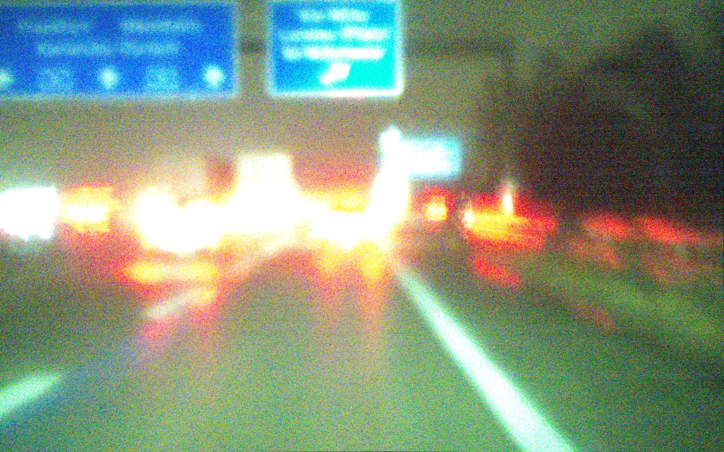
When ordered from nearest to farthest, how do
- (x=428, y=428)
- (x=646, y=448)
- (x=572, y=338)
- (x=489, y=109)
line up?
(x=646, y=448) < (x=428, y=428) < (x=572, y=338) < (x=489, y=109)

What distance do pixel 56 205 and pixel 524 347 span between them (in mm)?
35006

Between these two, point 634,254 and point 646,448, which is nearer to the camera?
point 646,448

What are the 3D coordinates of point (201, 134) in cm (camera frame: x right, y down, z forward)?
(-564, -310, 4628)

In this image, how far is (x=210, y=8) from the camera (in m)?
45.9

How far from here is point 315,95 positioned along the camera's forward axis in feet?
151

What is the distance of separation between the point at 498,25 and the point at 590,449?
127 feet

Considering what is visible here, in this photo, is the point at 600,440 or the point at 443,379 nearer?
the point at 600,440

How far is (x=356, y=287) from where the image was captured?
46.4 meters

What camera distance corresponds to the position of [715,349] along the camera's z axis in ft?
49.2

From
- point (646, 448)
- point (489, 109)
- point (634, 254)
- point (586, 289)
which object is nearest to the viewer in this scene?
point (646, 448)

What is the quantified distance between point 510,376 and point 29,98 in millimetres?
37288

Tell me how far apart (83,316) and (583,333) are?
108 ft

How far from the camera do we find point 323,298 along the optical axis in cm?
4634

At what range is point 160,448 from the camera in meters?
8.02

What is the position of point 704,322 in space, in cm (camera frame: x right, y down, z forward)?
(412, 121, 1544)

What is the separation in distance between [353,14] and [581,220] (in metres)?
20.4

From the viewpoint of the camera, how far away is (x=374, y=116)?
46066mm

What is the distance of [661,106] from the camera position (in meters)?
37.4

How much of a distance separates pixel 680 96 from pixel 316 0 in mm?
15852

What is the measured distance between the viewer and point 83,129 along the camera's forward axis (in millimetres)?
45963

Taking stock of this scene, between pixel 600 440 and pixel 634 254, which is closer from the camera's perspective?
pixel 600 440

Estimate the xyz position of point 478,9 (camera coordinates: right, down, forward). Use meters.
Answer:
(4.23, -7.52, 46.11)
